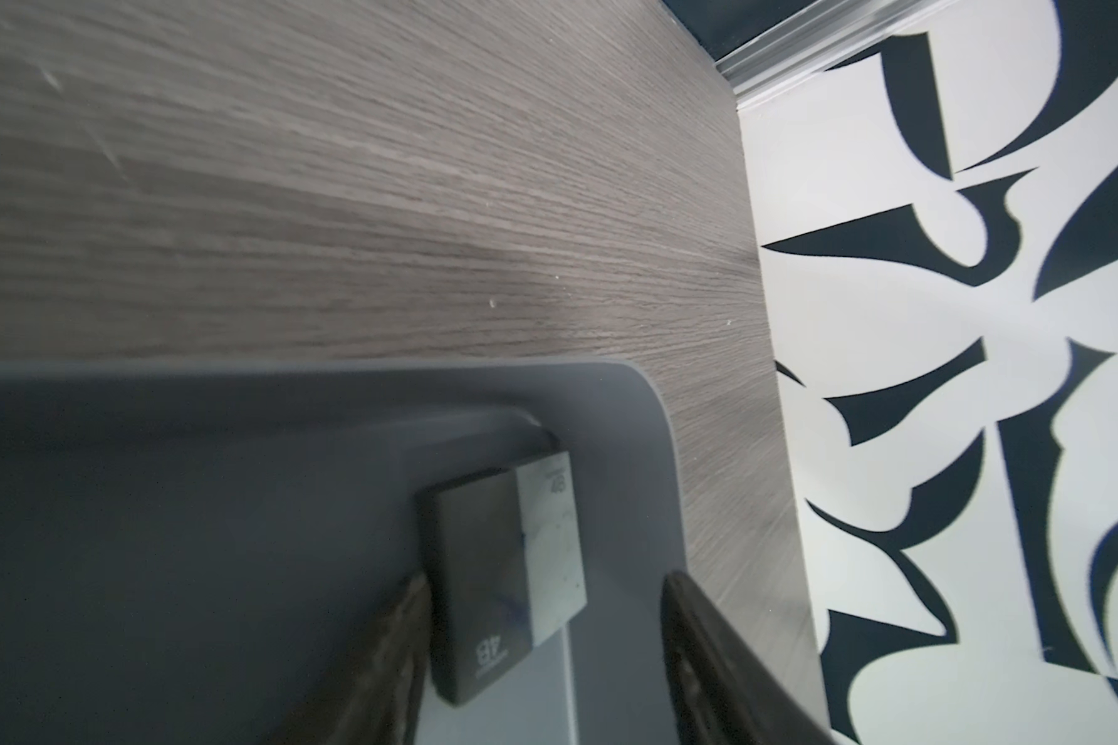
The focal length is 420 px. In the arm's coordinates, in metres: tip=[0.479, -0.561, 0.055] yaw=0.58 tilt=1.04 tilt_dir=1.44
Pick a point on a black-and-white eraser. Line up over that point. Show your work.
Black-and-white eraser: at (498, 573)
Where the gripper would land: (506, 591)
Error right in the image ≈ -0.003 m
Error up in the image ≈ 0.004 m
Image right, in the arm's axes = (cos(yaw), sin(yaw)) = (cos(0.58), sin(0.58)) = (0.836, 0.548)
Image up, in the arm's axes = (-sin(yaw), cos(yaw)) = (-0.548, 0.836)
Move = error right × image right + error up × image up = -0.003 × (0.836, 0.548) + 0.004 × (-0.548, 0.836) = (-0.005, 0.002) m
Goal = tip + move = (0.479, -0.561) + (-0.005, 0.002) = (0.474, -0.559) m
Length of the move = √((-0.005)² + 0.002²) = 0.005 m
Lined up to begin with (within 0.02 m)? 0.005 < 0.02, so yes
